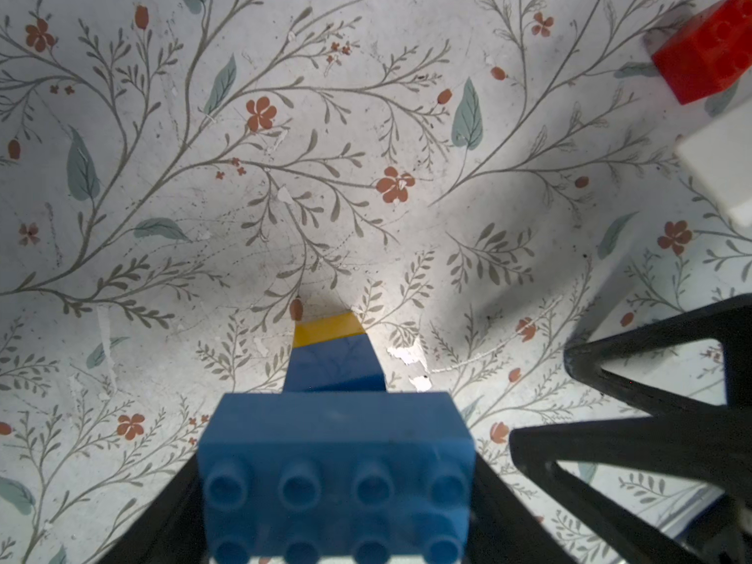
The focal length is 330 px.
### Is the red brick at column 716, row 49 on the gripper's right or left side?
From the hand's current position, the red brick at column 716, row 49 is to the right.

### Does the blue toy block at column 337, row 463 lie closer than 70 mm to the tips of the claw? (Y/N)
Y

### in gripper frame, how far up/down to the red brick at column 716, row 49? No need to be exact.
In the gripper frame, the vertical correction needed to align with the red brick at column 716, row 49 is 4 in up.

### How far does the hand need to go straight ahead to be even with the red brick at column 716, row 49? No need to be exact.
The red brick at column 716, row 49 lies ahead of the gripper tips, along the gripper axis, by 5 in.

